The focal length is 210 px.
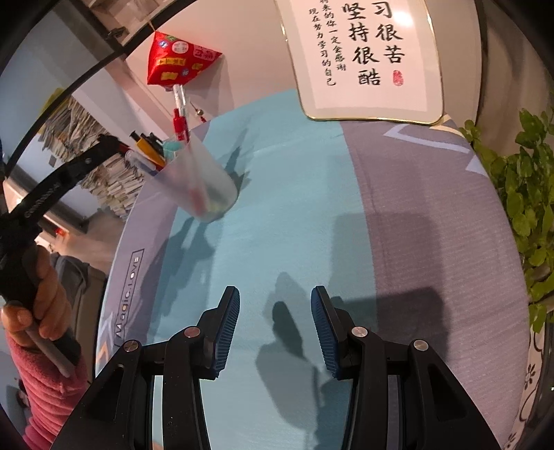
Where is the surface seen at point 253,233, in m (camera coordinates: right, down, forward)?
(-0.023, -0.003, 0.216)

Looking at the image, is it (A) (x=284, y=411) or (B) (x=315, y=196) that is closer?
(A) (x=284, y=411)

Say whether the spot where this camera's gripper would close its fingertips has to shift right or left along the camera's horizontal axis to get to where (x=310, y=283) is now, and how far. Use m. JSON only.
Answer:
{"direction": "right", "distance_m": 0.027}

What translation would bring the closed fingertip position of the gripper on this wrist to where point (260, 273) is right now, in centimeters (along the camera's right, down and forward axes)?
(-1.5, -0.3, 6.2)

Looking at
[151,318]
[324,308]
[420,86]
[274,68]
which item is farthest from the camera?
[274,68]

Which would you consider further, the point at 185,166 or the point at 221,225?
the point at 221,225

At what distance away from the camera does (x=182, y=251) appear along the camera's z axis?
250 millimetres

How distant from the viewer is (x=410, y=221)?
0.155 m

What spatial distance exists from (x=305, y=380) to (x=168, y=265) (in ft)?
0.694

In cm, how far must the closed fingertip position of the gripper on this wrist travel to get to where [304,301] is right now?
4.3

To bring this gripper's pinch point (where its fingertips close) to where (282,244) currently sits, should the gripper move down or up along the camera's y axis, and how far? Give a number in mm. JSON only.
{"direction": "up", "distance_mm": 29}

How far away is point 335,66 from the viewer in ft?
0.637

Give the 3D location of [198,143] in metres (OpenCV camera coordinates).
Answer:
(-0.078, -0.094, 0.191)

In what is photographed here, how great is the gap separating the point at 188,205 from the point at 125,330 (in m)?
0.209

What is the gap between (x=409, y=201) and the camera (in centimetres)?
16.2

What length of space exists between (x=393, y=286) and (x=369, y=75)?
235 mm

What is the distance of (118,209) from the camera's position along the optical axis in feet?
4.331

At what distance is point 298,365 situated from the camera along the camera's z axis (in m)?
0.140

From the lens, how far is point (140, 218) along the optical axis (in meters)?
0.340

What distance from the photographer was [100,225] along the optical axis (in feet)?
6.240

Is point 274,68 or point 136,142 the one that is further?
point 274,68

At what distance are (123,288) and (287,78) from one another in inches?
24.89

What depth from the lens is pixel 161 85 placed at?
1.228 ft

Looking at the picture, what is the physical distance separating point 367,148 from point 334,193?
0.071 metres

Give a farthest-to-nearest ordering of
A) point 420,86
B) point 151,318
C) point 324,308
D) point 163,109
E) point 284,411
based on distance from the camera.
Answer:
point 163,109 → point 151,318 → point 420,86 → point 284,411 → point 324,308

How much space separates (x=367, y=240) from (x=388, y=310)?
6.0cm

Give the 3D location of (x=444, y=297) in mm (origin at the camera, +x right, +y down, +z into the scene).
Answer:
(125, 45, 117)
